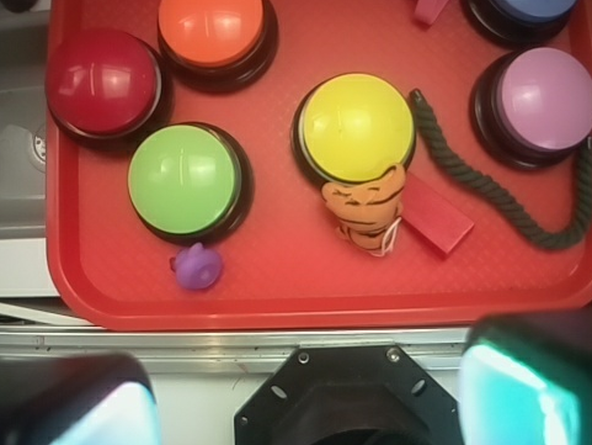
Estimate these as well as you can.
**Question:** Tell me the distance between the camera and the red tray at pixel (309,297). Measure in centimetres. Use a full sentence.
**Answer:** The scene depth at the red tray at pixel (309,297) is 28.7 cm.

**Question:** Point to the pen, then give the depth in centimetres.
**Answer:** This image doesn't seem to have a pen in it.

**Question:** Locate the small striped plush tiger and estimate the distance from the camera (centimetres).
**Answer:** (366,207), 23.8 cm

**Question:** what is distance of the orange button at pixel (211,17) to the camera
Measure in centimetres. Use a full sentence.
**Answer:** In camera coordinates, the orange button at pixel (211,17) has a depth of 26.2 cm.

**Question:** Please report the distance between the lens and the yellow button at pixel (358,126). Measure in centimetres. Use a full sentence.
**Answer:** The yellow button at pixel (358,126) lies at roughly 25.4 cm from the camera.

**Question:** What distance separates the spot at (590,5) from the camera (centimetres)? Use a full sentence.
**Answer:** The distance from the camera to the spot at (590,5) comes out to 28.1 cm.

